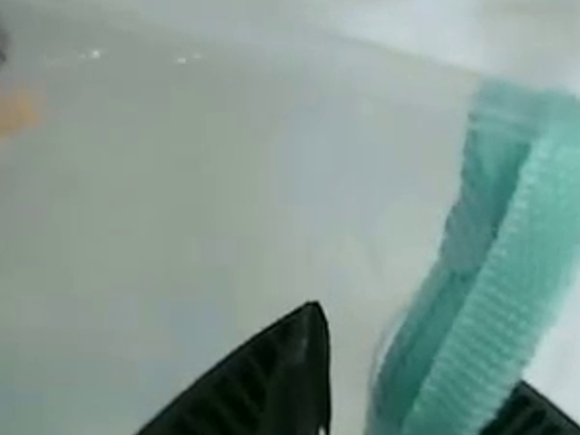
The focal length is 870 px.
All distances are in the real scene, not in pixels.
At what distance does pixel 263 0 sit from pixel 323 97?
0.070 ft

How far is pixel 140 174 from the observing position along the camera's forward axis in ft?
0.543

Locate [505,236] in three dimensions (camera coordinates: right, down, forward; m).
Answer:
(0.027, 0.002, 0.105)

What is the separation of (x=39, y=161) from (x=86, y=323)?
0.035 m

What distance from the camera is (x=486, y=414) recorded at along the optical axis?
0.364 ft

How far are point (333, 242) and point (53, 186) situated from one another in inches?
2.10

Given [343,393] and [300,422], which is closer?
[300,422]

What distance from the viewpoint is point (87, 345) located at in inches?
7.19

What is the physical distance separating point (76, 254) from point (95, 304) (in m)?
0.011

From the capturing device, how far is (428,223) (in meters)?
0.176

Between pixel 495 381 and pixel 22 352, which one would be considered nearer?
pixel 495 381

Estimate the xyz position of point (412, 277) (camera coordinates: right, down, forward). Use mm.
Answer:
(26, 13, 180)

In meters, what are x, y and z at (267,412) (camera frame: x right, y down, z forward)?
(-0.003, 0.025, 0.114)

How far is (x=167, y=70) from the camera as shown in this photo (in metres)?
0.157

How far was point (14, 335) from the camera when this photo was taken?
0.183 meters

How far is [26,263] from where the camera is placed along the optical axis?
0.576 ft

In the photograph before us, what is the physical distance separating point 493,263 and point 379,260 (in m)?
0.073

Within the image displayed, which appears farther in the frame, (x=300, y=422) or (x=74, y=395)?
(x=74, y=395)

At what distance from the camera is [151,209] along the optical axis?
168 millimetres

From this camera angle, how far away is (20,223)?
17.2 centimetres

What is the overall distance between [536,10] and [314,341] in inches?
2.71
